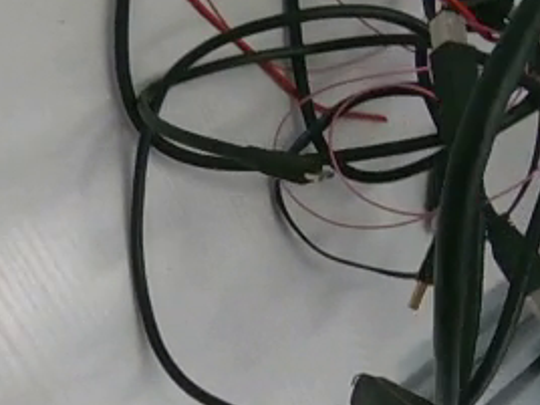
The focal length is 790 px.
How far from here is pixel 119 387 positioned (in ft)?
1.10

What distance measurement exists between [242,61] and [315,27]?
0.06 m

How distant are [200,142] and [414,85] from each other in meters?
0.15

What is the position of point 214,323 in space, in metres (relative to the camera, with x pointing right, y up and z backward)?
(-0.027, -0.057, -0.367)

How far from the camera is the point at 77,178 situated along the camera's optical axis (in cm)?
34.5

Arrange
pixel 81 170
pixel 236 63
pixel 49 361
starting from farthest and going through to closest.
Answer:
pixel 236 63 → pixel 81 170 → pixel 49 361

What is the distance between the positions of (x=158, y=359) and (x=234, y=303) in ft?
0.17

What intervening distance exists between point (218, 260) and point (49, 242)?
0.08 meters

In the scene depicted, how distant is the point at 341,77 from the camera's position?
0.44 m

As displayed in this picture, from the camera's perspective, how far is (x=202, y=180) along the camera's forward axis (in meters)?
0.38

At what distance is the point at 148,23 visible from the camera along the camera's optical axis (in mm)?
381

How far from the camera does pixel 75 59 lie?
1.170 feet

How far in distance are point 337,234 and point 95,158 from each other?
0.13m

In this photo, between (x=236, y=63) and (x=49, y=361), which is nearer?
(x=49, y=361)

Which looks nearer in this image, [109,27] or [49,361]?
[49,361]

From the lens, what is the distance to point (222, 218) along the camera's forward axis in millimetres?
381

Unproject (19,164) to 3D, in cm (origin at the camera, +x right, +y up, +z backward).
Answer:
(-10.9, 1.7, -33.1)

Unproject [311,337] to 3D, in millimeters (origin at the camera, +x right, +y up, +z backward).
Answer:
(19, -67, -395)

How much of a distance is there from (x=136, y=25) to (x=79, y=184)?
0.08 m

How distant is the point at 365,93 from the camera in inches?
17.37

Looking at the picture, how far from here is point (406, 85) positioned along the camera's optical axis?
0.46 m

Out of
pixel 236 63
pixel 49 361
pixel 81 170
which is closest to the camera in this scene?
pixel 49 361

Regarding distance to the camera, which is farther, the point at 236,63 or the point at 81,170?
the point at 236,63
